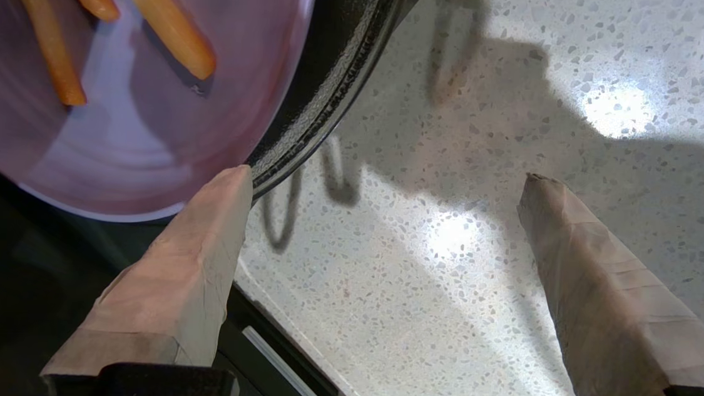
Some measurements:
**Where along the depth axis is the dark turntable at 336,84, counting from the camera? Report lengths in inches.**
5.0 in

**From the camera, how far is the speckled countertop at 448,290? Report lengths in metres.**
0.222 m

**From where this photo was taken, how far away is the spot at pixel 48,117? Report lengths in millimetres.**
187 mm

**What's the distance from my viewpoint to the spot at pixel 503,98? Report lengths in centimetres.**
17.8 cm

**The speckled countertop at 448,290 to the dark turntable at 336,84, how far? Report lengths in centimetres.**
14.1 cm

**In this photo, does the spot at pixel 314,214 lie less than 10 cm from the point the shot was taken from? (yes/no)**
no

